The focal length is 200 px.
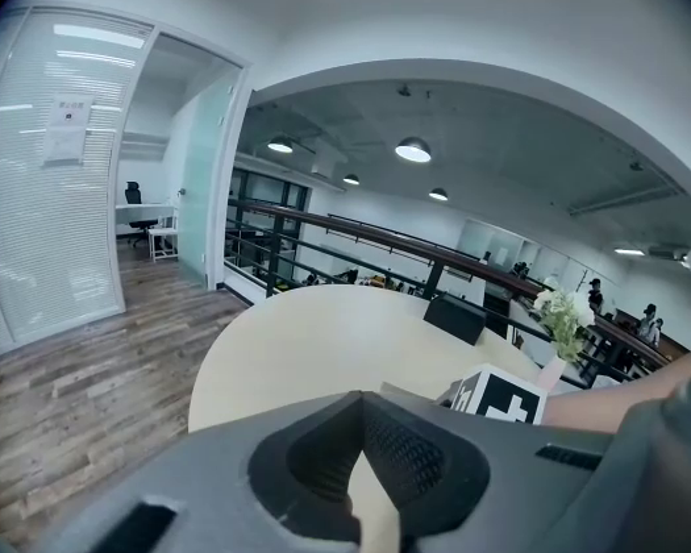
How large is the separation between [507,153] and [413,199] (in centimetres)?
281.7

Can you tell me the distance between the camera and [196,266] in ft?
6.168

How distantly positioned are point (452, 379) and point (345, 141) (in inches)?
223.77

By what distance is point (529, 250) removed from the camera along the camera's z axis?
4.639m

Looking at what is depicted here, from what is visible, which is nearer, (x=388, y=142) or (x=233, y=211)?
(x=388, y=142)

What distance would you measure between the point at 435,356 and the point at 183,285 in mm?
2398

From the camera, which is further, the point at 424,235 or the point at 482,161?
the point at 424,235

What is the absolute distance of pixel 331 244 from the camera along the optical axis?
6.721 metres

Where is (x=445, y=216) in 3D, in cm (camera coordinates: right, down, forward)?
(281.8, -175.6, 518.7)

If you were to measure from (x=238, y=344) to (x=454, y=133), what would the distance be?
14.910 ft

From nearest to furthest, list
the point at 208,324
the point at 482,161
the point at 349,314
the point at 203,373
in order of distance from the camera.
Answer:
the point at 203,373, the point at 349,314, the point at 208,324, the point at 482,161

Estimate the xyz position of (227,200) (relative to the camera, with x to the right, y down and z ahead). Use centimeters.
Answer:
(-109.4, -71.3, 166.4)

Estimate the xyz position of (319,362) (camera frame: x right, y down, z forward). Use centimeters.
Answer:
(-5.2, 16.6, 35.9)

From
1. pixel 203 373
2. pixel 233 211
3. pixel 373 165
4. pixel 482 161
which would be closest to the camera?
pixel 203 373

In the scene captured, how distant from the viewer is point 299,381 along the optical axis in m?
0.305

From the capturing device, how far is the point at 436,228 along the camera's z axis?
5.408m

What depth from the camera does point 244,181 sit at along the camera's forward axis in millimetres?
4714

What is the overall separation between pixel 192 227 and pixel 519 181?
633.0 cm

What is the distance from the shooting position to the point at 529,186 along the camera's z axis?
3.604 m

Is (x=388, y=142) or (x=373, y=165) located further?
(x=373, y=165)

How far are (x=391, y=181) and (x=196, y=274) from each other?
5.442 metres

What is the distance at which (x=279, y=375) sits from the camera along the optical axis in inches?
12.01

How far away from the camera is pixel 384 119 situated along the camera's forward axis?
3313 millimetres
